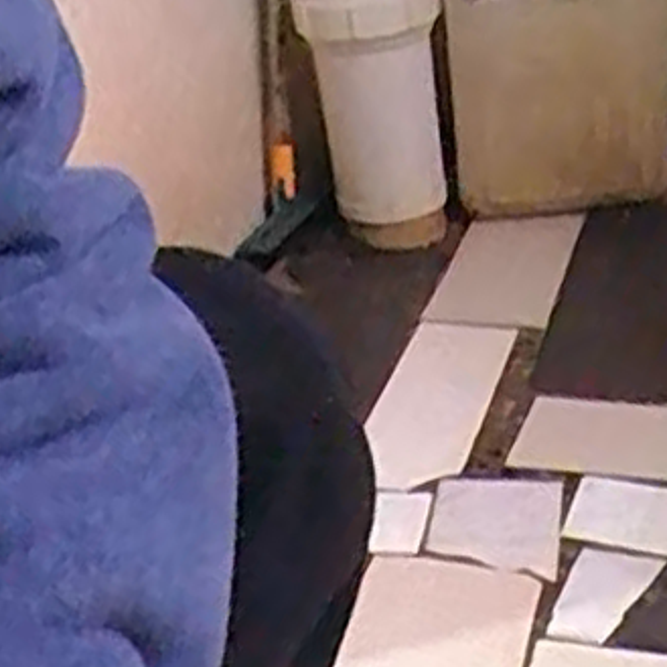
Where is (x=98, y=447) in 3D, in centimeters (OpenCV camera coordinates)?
(-5.3, 2.6, 28.8)

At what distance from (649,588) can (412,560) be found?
6.62 inches

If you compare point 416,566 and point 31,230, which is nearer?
point 31,230

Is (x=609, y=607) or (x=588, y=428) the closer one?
(x=609, y=607)

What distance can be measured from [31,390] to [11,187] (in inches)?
1.83

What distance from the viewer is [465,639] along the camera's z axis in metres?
0.805

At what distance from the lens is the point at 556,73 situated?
120.5 cm

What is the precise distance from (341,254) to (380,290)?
5.4 centimetres

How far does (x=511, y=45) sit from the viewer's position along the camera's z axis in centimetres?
119.0

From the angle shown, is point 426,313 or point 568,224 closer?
point 426,313

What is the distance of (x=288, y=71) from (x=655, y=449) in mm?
537

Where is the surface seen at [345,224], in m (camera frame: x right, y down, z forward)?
(0.013, -0.111, 1.298)

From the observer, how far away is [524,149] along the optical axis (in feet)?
4.033

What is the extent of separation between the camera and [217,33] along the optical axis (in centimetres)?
120.3

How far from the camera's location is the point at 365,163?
1269 millimetres

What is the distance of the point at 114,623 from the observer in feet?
0.878

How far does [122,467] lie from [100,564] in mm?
27

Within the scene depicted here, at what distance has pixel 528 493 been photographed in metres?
0.928

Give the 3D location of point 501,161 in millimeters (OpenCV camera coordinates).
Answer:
(168, -171, 1253)

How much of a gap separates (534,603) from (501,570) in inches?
1.47

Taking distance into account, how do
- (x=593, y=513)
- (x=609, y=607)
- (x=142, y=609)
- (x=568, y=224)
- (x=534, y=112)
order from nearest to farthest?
(x=142, y=609)
(x=609, y=607)
(x=593, y=513)
(x=534, y=112)
(x=568, y=224)

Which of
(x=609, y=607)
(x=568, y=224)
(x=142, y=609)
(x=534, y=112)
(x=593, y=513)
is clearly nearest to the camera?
(x=142, y=609)

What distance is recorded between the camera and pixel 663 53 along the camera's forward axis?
1.237 metres
